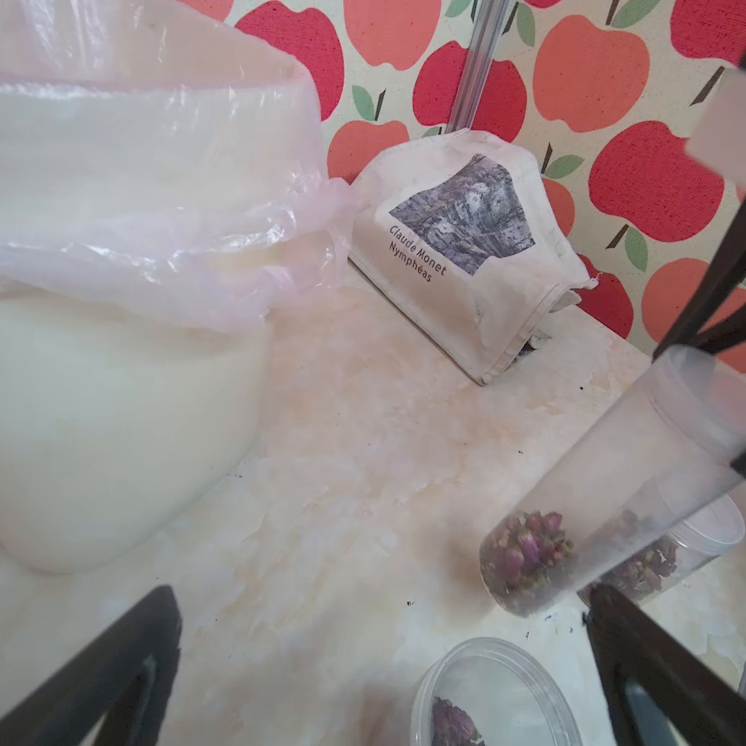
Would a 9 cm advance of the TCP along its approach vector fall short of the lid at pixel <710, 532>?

yes

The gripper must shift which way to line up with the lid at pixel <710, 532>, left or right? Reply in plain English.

Going by the photo, right.

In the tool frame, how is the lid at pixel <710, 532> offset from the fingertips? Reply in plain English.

Move 20.1 cm right, 11.4 cm down and 12.3 cm forward.

